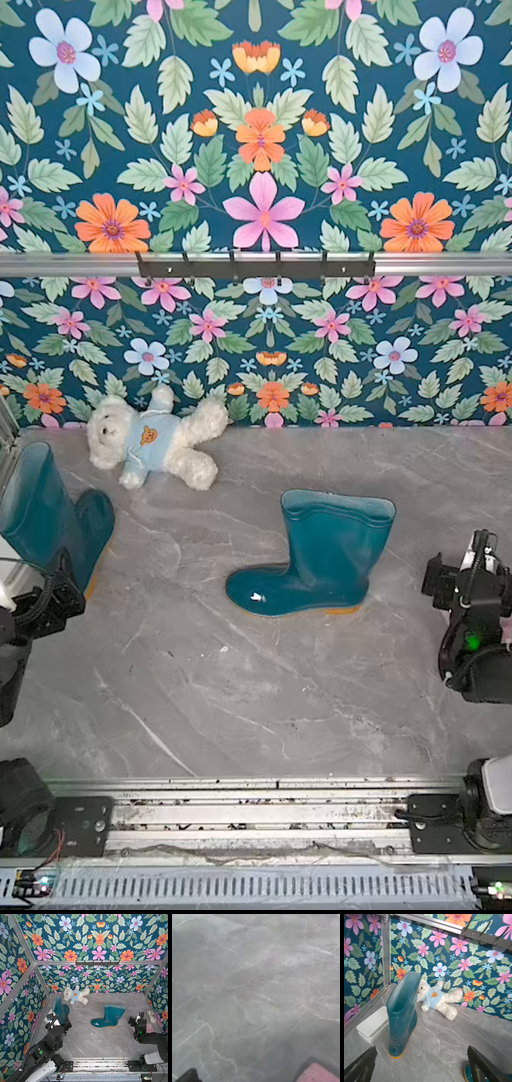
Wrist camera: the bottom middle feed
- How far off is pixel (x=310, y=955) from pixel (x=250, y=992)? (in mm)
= 95
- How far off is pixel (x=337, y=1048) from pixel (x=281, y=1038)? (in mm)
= 54
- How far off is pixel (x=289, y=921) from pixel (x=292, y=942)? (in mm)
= 50
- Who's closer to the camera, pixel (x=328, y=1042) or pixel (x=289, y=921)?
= pixel (x=328, y=1042)
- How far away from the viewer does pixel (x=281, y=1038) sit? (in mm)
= 191
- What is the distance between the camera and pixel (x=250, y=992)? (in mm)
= 225
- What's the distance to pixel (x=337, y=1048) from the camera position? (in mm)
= 177
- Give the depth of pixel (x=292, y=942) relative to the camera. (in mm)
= 266
